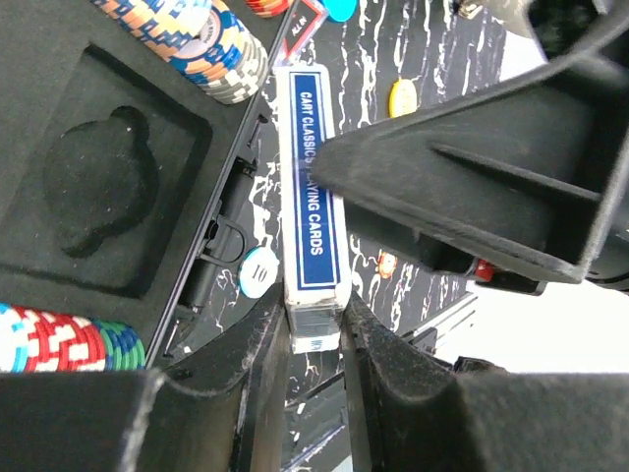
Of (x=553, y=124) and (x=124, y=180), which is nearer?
(x=553, y=124)

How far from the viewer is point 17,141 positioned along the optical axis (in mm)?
148

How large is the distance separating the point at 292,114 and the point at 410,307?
484 millimetres

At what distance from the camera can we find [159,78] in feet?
0.604

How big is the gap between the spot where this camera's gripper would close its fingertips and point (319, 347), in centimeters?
2.2

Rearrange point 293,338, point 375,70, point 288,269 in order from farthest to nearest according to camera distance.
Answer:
point 375,70 > point 293,338 > point 288,269

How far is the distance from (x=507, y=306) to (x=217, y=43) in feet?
2.464

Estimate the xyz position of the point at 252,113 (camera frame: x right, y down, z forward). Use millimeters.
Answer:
(-33, -65, 228)

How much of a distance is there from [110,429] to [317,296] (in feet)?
0.276

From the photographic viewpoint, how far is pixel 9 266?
0.160 metres

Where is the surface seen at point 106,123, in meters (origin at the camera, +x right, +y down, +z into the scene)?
(-0.093, -0.050, 0.190)

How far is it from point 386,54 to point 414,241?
27.0 centimetres

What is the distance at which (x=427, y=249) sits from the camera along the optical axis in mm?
215

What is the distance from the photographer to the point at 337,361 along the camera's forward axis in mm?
457

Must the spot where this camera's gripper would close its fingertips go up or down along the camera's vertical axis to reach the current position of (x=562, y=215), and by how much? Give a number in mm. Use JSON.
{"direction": "up", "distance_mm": 25}

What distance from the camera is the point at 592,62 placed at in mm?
120

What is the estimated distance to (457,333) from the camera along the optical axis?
0.774 m

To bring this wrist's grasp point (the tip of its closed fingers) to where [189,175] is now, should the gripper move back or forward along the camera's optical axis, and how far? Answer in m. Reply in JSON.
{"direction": "forward", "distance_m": 0.064}

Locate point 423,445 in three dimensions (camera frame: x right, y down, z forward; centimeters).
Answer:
(1.2, 2.3, 4.5)

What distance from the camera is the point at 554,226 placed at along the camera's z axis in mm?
124

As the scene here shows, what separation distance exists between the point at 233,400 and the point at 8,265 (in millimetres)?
139

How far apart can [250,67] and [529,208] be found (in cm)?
14.4

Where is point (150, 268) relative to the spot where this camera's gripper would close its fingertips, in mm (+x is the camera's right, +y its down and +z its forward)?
(-79, -3, 57)

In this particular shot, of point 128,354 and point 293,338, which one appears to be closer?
point 293,338

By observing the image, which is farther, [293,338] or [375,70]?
[375,70]

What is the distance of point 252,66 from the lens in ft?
0.674

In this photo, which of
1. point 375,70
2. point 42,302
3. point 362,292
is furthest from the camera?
point 362,292
